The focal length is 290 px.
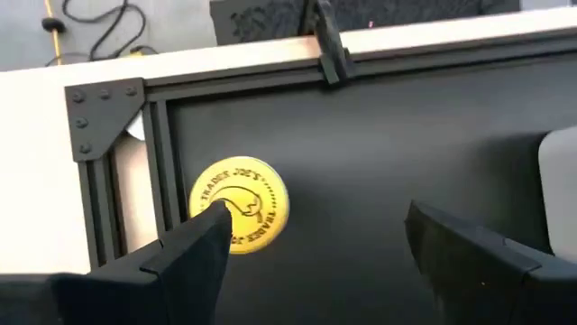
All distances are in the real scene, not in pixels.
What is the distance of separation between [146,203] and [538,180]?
1.158 feet

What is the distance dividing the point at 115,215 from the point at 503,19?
0.386m

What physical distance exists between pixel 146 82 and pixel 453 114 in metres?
0.265

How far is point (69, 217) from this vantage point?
9.59 inches

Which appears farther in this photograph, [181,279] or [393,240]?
[393,240]

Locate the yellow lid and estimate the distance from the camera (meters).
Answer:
(239, 207), 0.142 meters

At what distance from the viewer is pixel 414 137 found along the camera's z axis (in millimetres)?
262

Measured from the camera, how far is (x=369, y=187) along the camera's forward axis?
0.258 metres

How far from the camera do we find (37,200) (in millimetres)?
243

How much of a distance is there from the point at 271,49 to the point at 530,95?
0.243 metres

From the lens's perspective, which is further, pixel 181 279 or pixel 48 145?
pixel 48 145

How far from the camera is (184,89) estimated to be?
0.767 ft

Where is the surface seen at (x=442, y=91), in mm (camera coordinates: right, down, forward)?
(138, -67, 265)

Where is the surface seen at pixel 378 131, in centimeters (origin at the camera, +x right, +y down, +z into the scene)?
(7.7, -3.0, 26.0)

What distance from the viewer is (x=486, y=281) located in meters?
0.067

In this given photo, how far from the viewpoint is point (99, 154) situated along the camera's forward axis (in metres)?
0.224

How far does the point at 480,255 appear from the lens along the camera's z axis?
69 millimetres
